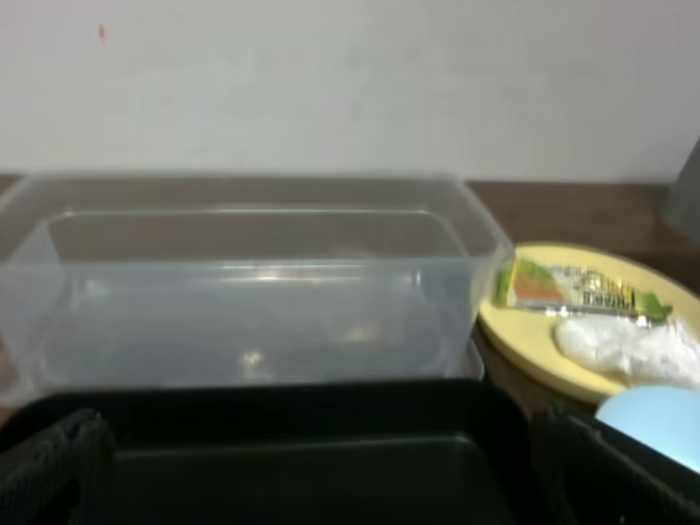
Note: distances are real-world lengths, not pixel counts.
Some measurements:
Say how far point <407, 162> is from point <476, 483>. 42.5 centimeters
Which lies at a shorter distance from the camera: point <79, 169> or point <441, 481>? point <441, 481>
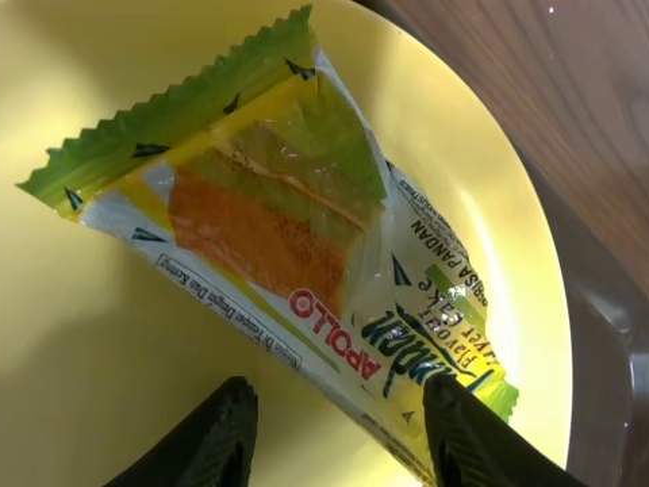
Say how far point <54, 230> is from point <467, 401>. 8.0 centimeters
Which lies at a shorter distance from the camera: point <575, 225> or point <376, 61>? point <376, 61>
